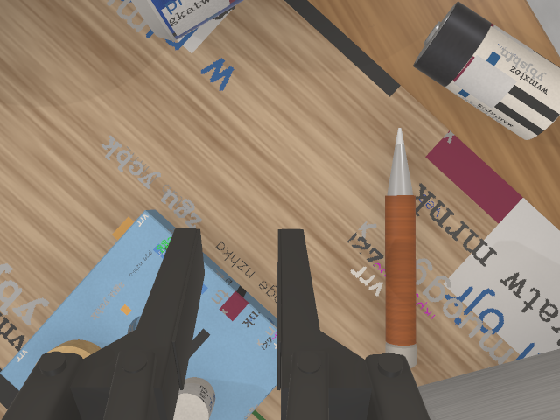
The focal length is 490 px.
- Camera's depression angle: 89°
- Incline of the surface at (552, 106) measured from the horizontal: 19°
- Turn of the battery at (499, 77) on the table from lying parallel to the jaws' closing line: 33°
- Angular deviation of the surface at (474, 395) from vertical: 0°
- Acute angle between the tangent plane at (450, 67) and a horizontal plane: 53°
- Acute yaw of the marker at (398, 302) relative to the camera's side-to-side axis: 90°
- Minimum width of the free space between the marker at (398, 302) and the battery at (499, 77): 2.1 centimeters
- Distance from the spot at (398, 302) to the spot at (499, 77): 8.5 centimeters
